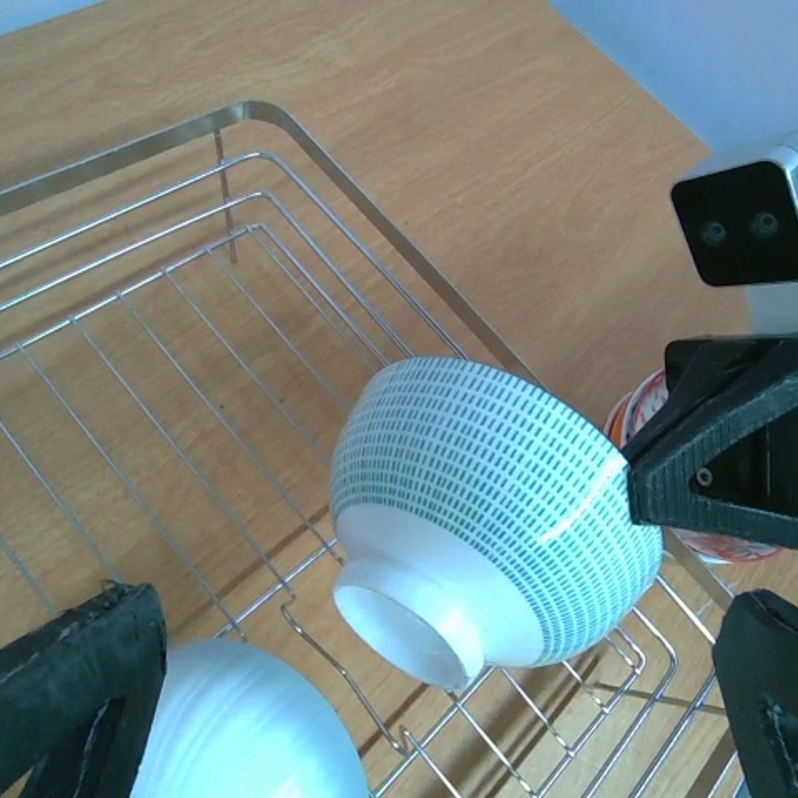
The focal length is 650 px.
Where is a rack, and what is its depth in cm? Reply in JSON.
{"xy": [143, 353], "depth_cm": 39.6}
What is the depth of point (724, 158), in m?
0.217
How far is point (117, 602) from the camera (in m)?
0.084
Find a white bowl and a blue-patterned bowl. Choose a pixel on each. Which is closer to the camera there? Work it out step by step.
White bowl: pixel (243, 727), depth ≈ 23.2 cm
Blue-patterned bowl: pixel (491, 539), depth ≈ 16.6 cm
Depths: 16.6 < 23.2
Answer: blue-patterned bowl
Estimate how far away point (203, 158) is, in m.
0.466
